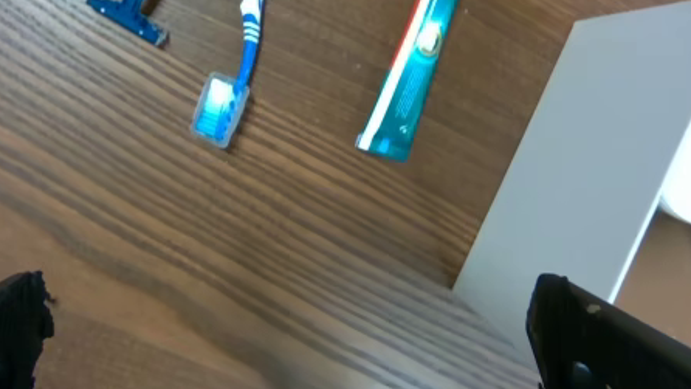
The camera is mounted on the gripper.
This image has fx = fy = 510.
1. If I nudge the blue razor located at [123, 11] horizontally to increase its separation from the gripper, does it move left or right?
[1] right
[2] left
2
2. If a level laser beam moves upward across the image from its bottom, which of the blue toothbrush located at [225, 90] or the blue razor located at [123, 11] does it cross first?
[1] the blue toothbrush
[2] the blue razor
1
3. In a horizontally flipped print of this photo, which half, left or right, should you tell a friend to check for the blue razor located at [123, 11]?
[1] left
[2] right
2
